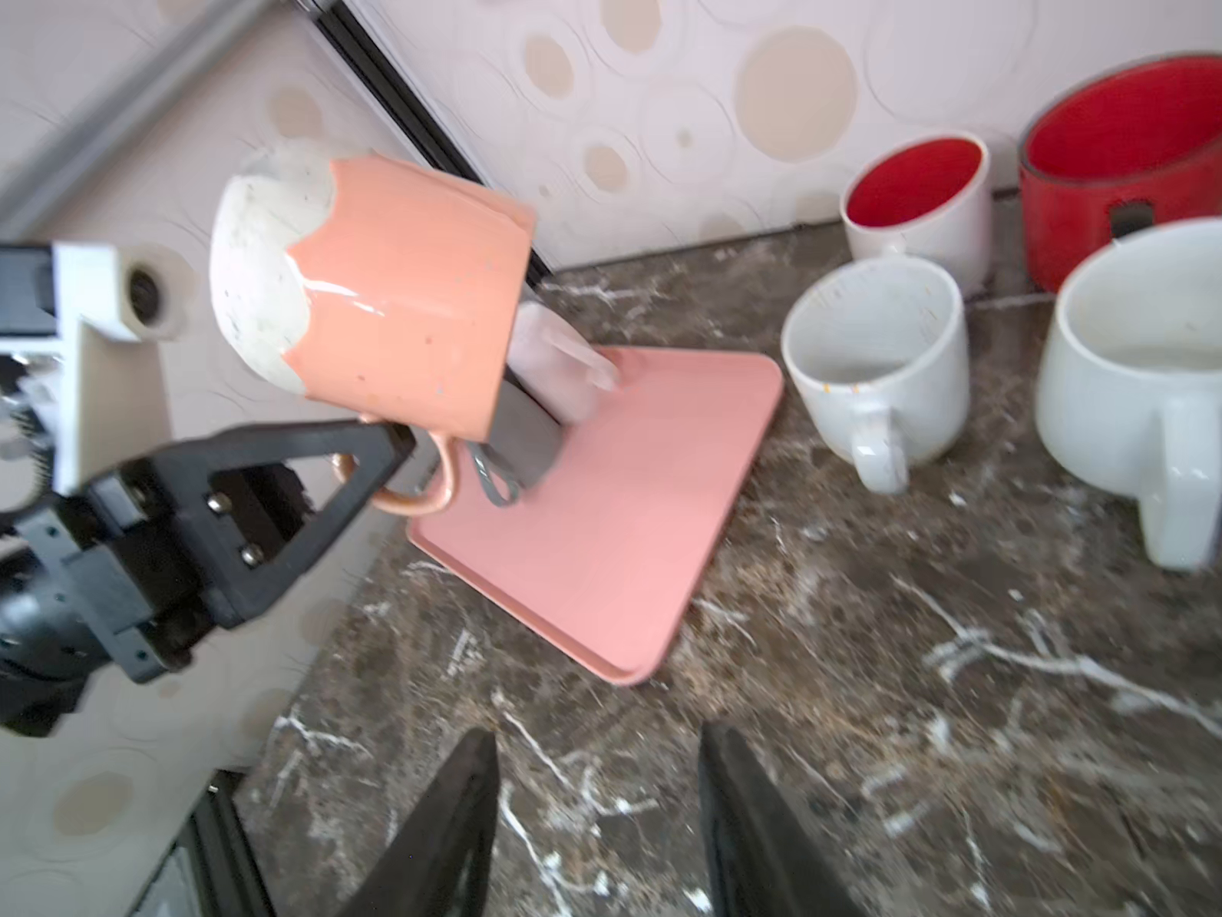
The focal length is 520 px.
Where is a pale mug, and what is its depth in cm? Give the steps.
Pixel: (563, 367)
Opposite edges: (527, 390), (580, 334)
Apparent size = √((580 − 527)² + (390 − 334)²) = 77 px
True size ≈ 7.3 cm
Distance from the camera = focal length × true size / apparent size = 520 × 7.3 / 77 = 49.3 cm
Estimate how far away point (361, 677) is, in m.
0.53
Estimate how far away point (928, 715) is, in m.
0.26
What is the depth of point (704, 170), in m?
0.54
